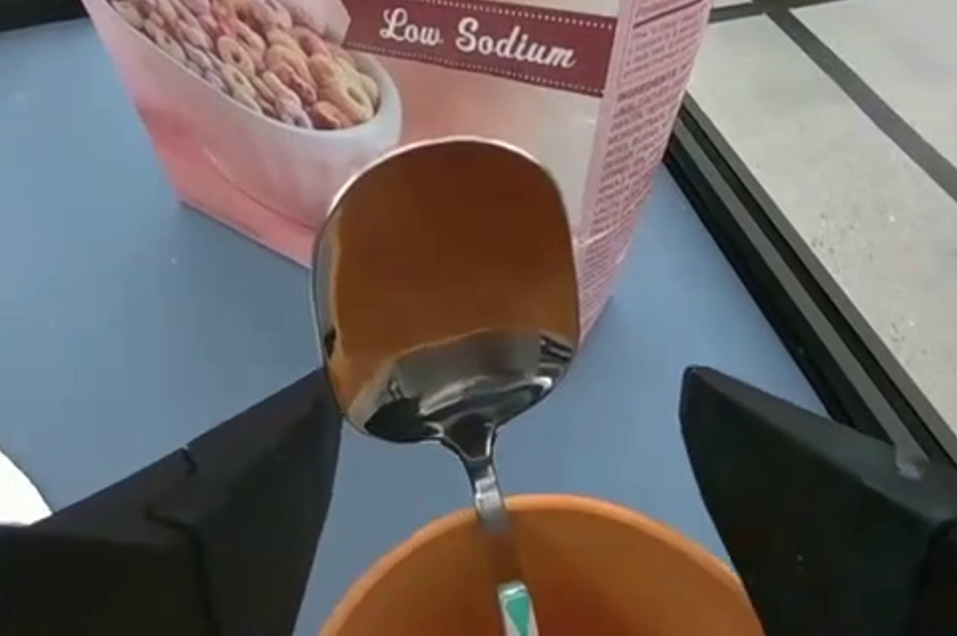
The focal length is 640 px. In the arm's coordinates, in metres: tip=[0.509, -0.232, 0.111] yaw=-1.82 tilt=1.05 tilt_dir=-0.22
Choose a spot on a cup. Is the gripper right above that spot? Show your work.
Cup: at (544, 569)
Going straight down, the gripper lands at: (505, 390)
Offset right in the picture ≈ 0.006 m
Offset up in the picture ≈ -0.023 m
Picture right, in the arm's axes = (cos(yaw), sin(yaw)) = (cos(-1.82), sin(-1.82)) = (-0.247, -0.969)
Picture up, in the arm's axes = (-sin(yaw), cos(yaw)) = (0.969, -0.247)
Move = offset right · picture right + offset up · picture up = 0.006 · (-0.247, -0.969) + (-0.023) · (0.969, -0.247) = (-0.024, 0.000) m
Target = tip + move = (0.509, -0.232) + (-0.024, 0.000) = (0.485, -0.232) m
Length of the move = √((-0.024)² + 0.000²) = 0.024 m
Lined up (within 0.02 m)? 0.024 ≥ 0.02, so no
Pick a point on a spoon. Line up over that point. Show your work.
Spoon: at (448, 299)
Going straight down, the gripper lands at: (505, 390)
Offset right in the picture ≈ -0.009 m
Offset up in the picture ≈ -0.002 m
Picture right, in the arm's axes = (cos(yaw), sin(yaw)) = (cos(-1.82), sin(-1.82)) = (-0.247, -0.969)
Picture up, in the arm's axes = (-sin(yaw), cos(yaw)) = (0.969, -0.247)
Move = offset right · picture right + offset up · picture up = -0.009 · (-0.247, -0.969) + (-0.002) · (0.969, -0.247) = (0.000, 0.009) m
Target = tip + move = (0.509, -0.232) + (0.000, 0.009) = (0.509, -0.223) m
Length of the move = √(0.000² + 0.009²) = 0.009 m
Lined up already (within 0.02 m)? 0.009 < 0.02, so yes
